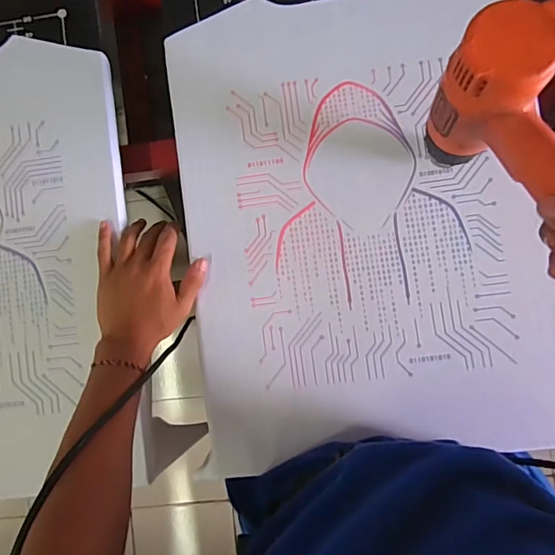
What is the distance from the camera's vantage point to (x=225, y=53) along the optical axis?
1.685 feet

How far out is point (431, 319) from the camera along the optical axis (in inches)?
20.76

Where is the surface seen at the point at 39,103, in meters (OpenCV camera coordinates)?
(-0.285, -0.208, 0.521)

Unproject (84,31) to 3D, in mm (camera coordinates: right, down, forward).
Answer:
(-234, -298, 523)

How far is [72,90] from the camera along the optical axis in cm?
51.2

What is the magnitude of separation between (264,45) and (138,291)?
31.6 cm

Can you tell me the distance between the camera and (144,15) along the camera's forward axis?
59.1 centimetres

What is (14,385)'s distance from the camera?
0.543m

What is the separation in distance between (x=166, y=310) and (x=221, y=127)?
21.5 cm

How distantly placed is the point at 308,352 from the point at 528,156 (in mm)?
295

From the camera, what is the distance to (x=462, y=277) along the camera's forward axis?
0.525 m

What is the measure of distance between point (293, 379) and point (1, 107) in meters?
0.473

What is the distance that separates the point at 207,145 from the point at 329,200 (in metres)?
0.153

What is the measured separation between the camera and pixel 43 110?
0.521m

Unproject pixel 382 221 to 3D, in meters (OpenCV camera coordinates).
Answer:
(0.116, -0.064, 0.522)

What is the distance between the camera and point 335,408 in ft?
1.745

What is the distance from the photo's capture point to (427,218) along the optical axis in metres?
0.522

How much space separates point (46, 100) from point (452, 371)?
0.556 m
